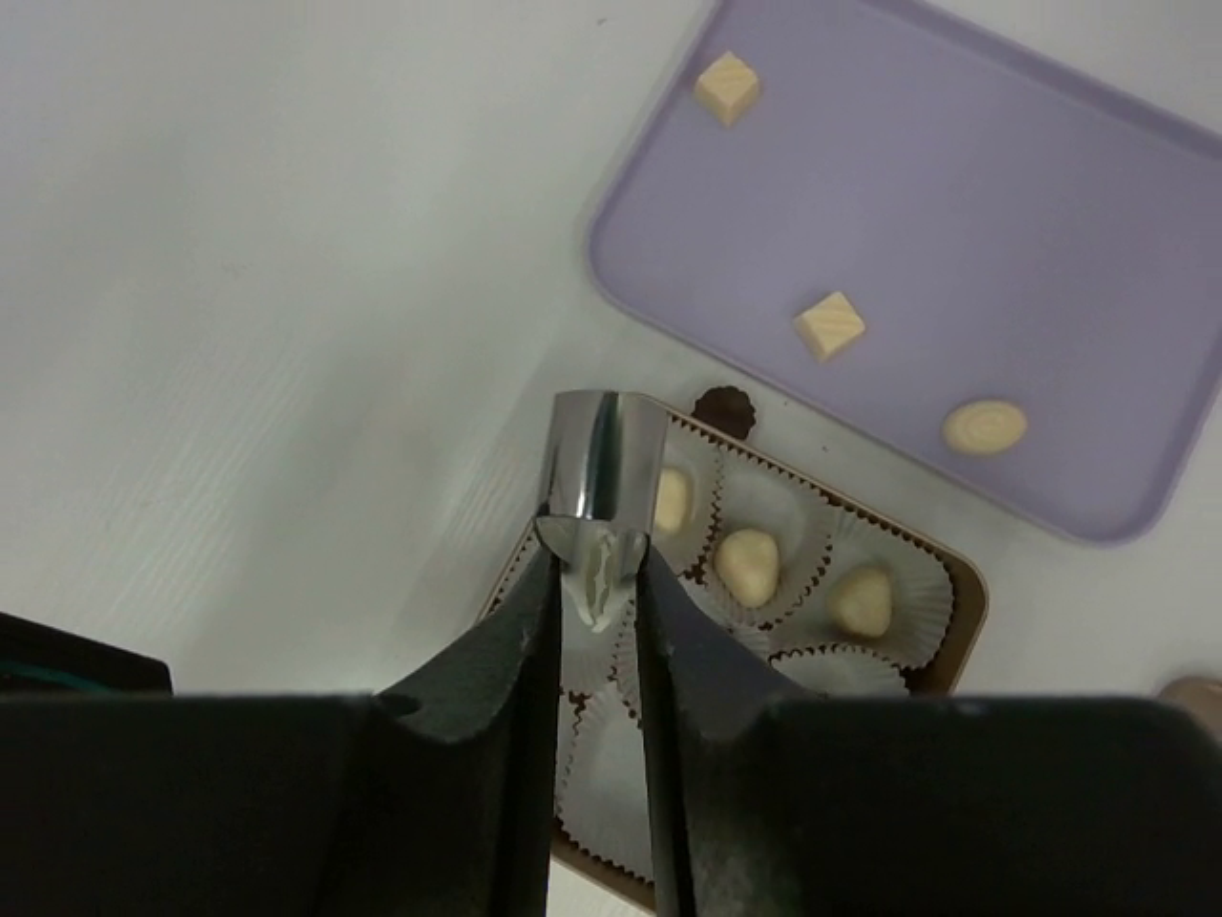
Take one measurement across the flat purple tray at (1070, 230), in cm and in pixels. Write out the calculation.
Actual size ≈ 21.9 cm
Edges: (851, 425), (1028, 52)
Size in the image = √((1028 - 851)² + (425 - 52)²) = 413 px
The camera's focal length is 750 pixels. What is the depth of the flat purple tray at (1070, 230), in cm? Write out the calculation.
Depth = focal length · actual size / size in the image = 750 · 21.9 / 413 = 39.8 cm
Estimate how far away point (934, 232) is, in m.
0.379
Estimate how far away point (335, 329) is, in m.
0.383
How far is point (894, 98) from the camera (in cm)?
38.9
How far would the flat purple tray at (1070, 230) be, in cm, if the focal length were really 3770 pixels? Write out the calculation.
Depth = focal length · actual size / size in the image = 3770 · 21.9 / 413 = 199.9 cm
